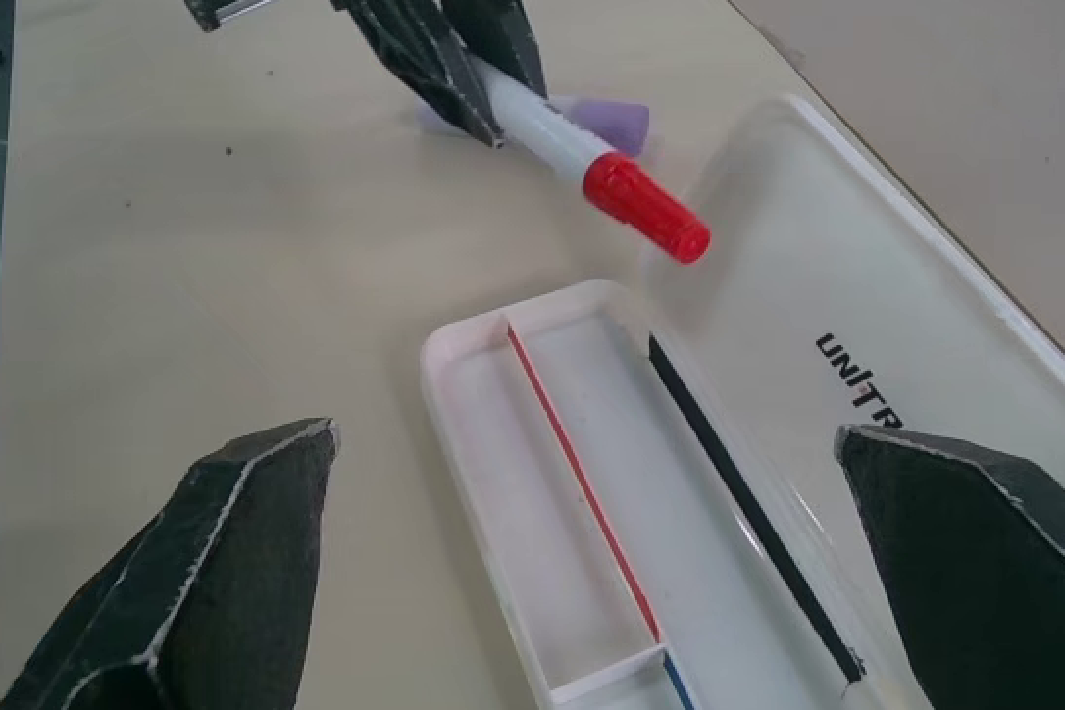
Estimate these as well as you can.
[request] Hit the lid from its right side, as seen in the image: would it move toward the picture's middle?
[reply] Yes
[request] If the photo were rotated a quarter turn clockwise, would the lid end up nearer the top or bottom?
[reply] Bottom
